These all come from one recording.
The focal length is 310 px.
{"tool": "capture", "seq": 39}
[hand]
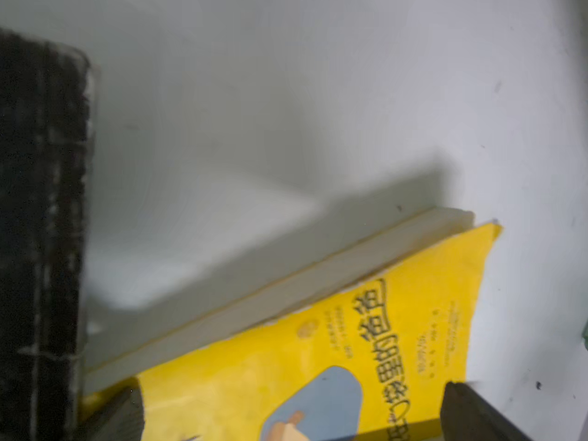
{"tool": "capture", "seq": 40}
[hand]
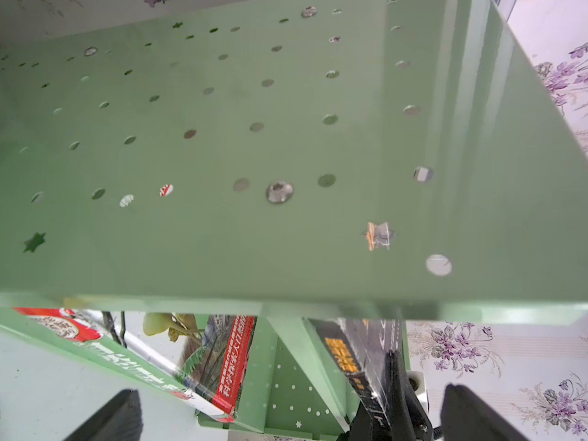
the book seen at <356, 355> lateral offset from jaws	27 mm to the right
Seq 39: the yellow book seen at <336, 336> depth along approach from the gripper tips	36 mm
